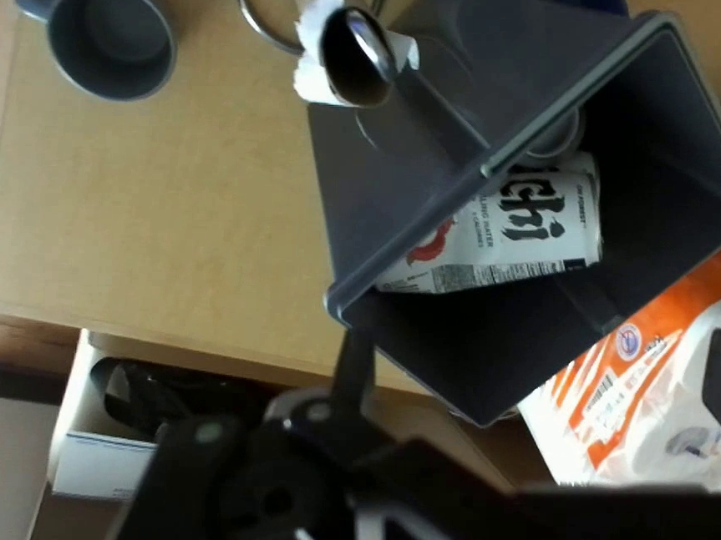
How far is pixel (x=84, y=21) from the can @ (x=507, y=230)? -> 42.2 cm.
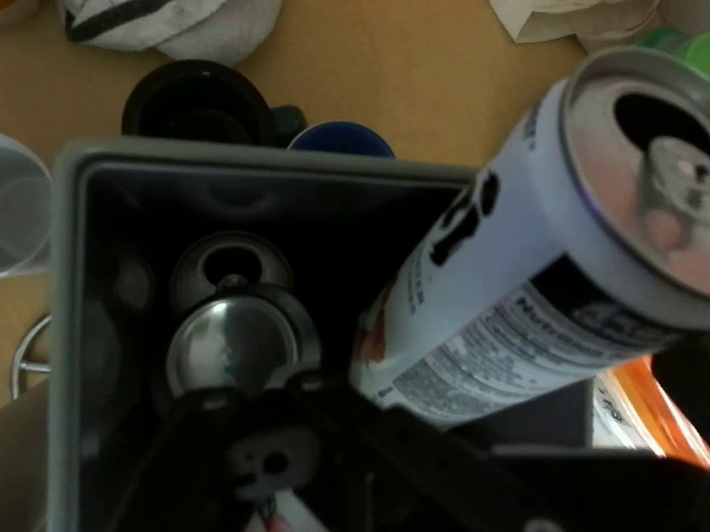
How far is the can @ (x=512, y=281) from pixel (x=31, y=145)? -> 46.5 cm.
